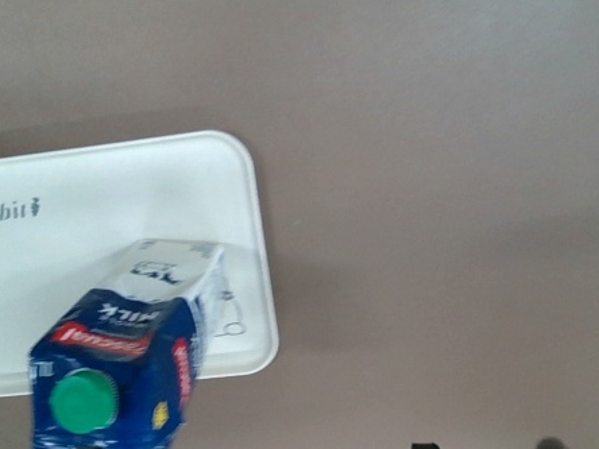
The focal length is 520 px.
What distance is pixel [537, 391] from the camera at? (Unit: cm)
47.9
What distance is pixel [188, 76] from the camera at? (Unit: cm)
42.1
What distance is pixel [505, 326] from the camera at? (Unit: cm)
46.4
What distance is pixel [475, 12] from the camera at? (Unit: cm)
40.6
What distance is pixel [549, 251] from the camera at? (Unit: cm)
44.7
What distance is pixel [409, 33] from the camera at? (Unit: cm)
41.0
